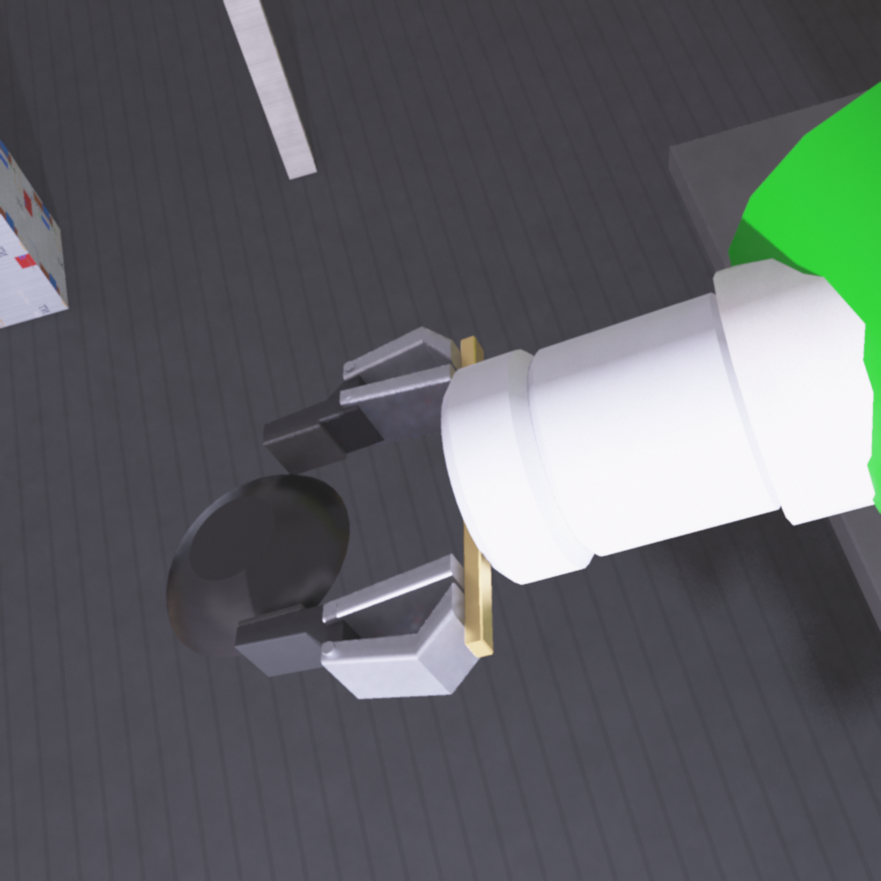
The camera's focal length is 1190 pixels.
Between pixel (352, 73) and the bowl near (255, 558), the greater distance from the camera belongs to pixel (352, 73).
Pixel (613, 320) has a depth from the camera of one hundred sixty-five centimetres.
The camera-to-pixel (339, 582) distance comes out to one hundred fifty-two centimetres.
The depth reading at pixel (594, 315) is one hundred sixty-six centimetres.
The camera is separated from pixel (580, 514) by thirty-seven centimetres.
